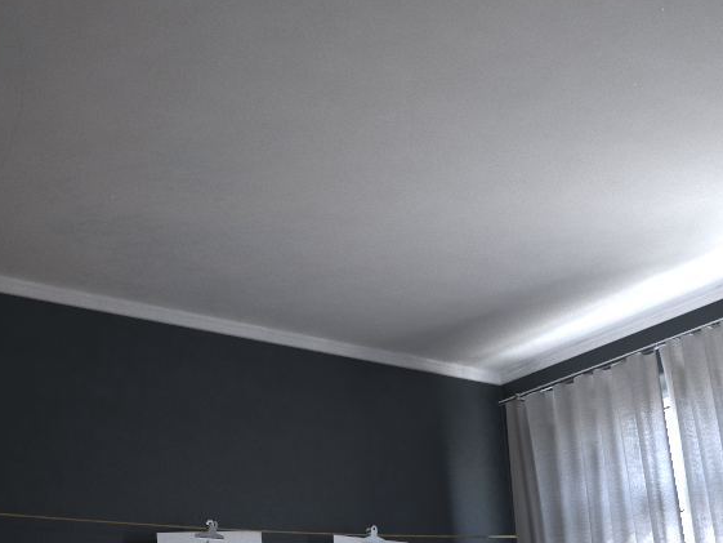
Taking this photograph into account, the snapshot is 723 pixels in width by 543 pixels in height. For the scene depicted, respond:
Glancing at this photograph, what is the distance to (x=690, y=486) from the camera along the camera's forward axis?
4497mm

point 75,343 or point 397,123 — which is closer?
point 397,123

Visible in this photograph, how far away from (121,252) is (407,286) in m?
1.17

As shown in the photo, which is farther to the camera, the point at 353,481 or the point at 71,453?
the point at 353,481

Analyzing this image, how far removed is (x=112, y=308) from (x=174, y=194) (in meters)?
0.97

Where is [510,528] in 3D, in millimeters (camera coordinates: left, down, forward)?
(-732, 1255, 5515)

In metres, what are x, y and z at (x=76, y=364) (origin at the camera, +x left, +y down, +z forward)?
(1.10, 0.36, 4.42)

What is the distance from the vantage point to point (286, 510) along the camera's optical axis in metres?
4.76

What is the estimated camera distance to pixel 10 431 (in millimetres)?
4159

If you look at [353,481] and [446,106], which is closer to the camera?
[446,106]

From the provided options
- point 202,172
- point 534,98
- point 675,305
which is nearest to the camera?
point 534,98

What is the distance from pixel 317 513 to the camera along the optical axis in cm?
485

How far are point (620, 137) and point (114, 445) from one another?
2.22 m

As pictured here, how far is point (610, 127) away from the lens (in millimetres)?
3540

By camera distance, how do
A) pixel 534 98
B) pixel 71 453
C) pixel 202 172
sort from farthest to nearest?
1. pixel 71 453
2. pixel 202 172
3. pixel 534 98

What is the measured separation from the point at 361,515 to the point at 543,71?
2.45 metres

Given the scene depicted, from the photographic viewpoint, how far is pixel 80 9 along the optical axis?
9.40 feet

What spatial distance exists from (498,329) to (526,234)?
1029 millimetres

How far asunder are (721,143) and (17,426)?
2649 mm

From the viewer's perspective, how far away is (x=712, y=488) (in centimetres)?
442

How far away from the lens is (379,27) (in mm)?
3001

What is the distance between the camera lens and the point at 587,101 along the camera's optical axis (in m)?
3.39

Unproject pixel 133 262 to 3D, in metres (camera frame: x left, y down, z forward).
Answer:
(0.85, -0.03, 4.27)
